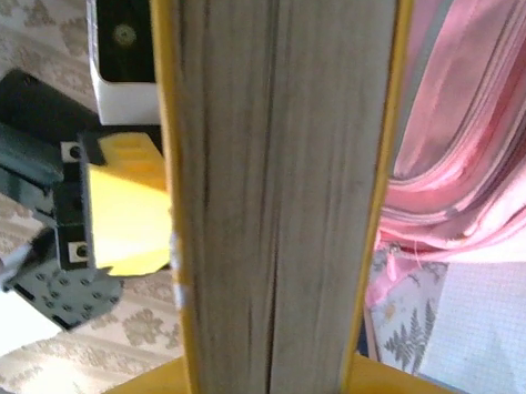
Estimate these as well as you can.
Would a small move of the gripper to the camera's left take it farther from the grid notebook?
yes
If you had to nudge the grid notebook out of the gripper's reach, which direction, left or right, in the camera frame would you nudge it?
right
